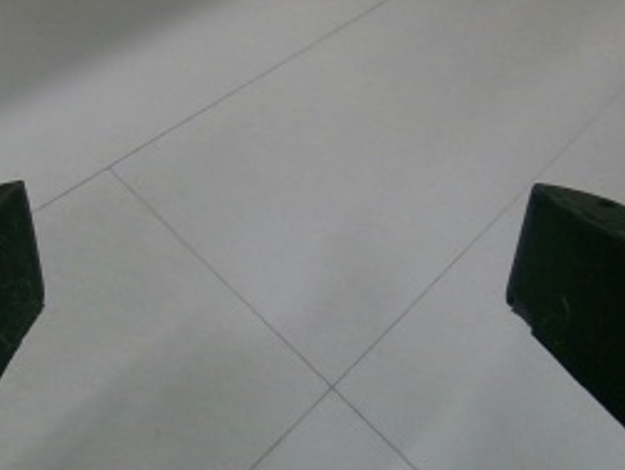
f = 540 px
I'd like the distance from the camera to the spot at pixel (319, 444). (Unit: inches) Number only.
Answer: 4.9
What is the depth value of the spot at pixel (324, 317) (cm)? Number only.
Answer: 14.3
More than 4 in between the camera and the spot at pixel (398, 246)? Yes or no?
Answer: yes
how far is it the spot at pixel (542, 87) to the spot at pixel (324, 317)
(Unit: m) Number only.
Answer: 0.132
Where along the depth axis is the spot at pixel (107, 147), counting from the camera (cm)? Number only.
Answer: 16.1
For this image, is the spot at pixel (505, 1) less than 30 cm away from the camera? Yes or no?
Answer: yes
